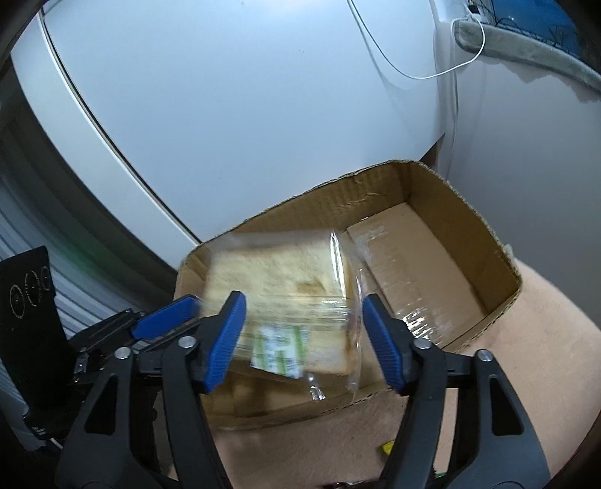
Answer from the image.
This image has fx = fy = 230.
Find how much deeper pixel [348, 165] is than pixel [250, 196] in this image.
around 76 mm

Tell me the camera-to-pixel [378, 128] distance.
around 334 mm

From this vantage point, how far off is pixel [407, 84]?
around 323 mm

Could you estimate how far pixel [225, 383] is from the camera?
around 180 mm

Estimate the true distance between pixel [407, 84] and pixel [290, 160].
around 285 mm

